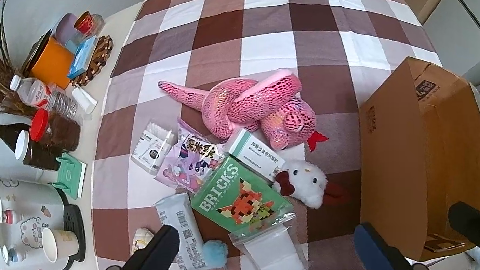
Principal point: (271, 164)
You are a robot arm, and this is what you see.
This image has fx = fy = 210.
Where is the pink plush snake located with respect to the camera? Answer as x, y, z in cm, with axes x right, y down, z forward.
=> (-1.9, -7.2, 25.4)
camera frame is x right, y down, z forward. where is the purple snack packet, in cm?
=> (-11.1, -1.0, 29.3)
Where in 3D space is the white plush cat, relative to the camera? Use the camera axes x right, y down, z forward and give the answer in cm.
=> (5.2, 2.3, 28.4)
